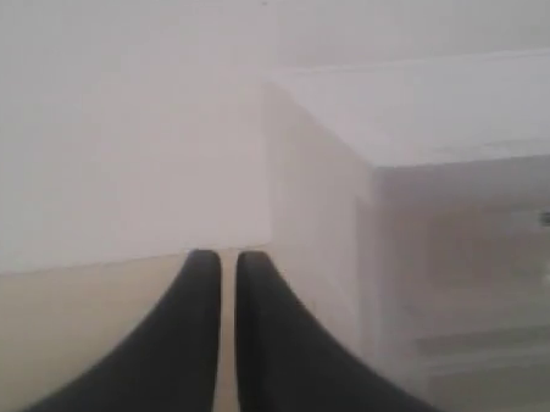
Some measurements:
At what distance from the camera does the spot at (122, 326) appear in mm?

Approx. 560 mm

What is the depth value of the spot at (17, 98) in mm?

Approx. 586 mm

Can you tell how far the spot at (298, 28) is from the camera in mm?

Approx. 612 mm

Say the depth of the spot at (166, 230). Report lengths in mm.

Approx. 666 mm

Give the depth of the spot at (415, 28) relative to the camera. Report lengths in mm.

Approx. 632 mm

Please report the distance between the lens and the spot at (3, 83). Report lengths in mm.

Approx. 579 mm

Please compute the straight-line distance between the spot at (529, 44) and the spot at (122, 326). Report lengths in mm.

Approx. 513 mm

